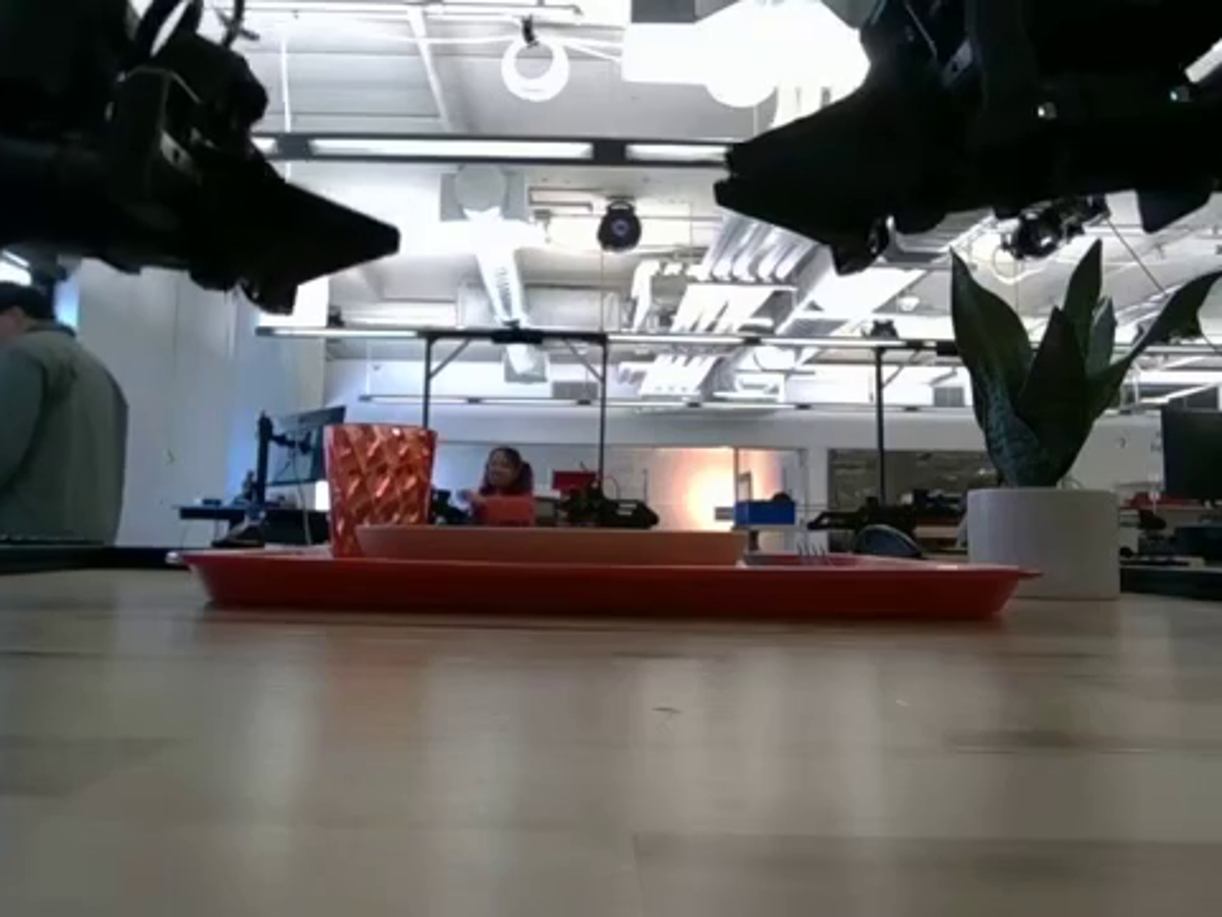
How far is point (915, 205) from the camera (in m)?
0.399
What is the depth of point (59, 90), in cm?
39.2
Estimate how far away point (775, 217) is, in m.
0.404
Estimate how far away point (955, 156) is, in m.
0.322
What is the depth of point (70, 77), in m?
0.396
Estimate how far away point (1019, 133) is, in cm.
35.9
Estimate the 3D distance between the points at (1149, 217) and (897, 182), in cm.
14.7
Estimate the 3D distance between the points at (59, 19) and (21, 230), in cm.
10.2
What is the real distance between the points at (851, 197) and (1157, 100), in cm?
12.8
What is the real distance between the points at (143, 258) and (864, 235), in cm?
37.1
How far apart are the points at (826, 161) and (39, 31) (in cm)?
36.6
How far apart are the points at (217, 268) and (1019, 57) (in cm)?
36.7
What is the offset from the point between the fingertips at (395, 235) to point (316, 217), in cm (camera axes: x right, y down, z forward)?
-3.4, -0.5, -1.4
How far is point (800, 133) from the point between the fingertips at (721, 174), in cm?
4.0
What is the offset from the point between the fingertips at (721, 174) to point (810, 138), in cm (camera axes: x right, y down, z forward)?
3.3, -0.6, -2.8
